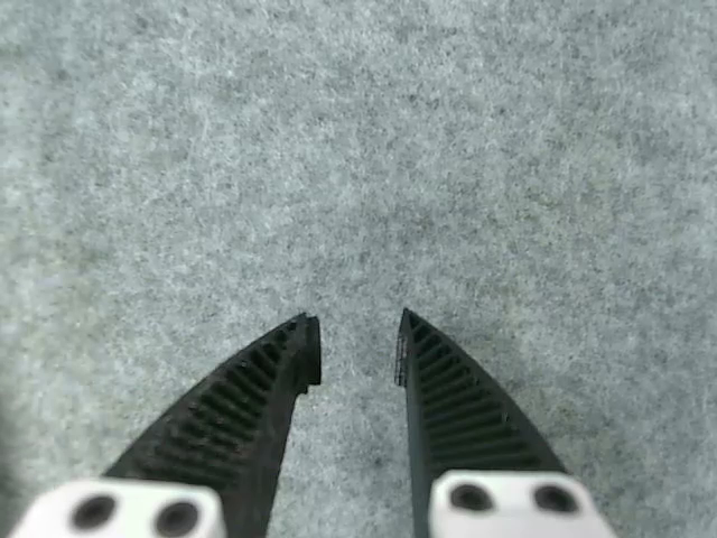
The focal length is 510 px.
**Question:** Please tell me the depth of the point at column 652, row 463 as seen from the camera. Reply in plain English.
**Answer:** From the viewpoint of this photo, the point at column 652, row 463 is 15.2 cm away.

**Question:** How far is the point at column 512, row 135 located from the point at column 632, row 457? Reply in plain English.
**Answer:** A string stretched from the point at column 512, row 135 to the point at column 632, row 457 would measure 10.1 cm.

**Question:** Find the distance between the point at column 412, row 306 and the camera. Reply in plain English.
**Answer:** The distance from the camera to the point at column 412, row 306 is 14.4 cm.

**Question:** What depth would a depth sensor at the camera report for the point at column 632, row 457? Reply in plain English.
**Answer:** The range from the camera to the point at column 632, row 457 is 15.1 cm.

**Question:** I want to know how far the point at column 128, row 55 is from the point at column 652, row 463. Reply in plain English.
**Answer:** The point at column 128, row 55 and the point at column 652, row 463 sit about 18.8 cm from each other.

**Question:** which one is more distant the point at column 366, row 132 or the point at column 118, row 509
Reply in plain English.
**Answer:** From the camera's viewpoint, the farther of the point at column 366, row 132 and the point at column 118, row 509 is the point at column 366, row 132.

